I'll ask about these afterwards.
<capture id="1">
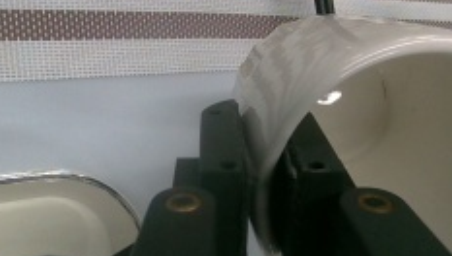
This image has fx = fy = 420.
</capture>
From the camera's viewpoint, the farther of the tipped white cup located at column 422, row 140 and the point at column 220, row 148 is the tipped white cup located at column 422, row 140.
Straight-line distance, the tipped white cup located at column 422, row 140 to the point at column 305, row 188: 9.9 centimeters.
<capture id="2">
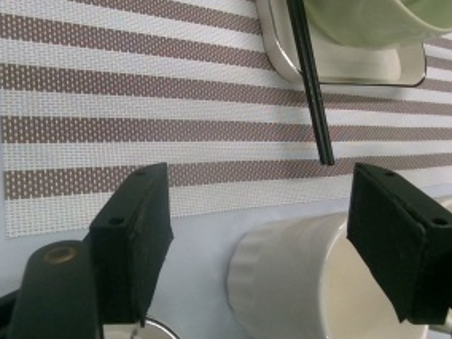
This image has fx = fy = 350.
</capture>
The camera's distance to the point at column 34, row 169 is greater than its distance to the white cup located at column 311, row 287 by 2.3 centimeters.
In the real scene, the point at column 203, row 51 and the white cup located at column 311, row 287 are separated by 13.5 centimeters, point to point.
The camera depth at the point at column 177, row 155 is 17.2 centimeters.
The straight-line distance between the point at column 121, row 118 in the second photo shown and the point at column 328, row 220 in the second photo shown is 10.3 centimeters.
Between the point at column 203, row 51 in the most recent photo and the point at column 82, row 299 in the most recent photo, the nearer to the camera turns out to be the point at column 82, row 299 in the most recent photo.
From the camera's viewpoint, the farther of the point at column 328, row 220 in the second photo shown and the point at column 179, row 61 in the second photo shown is the point at column 179, row 61 in the second photo shown.
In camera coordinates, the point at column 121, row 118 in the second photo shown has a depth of 16.2 centimeters.
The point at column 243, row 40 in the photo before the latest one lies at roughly 19.1 centimeters from the camera.
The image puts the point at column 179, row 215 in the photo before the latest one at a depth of 6.9 centimeters.
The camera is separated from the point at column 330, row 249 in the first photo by 8.1 centimeters.
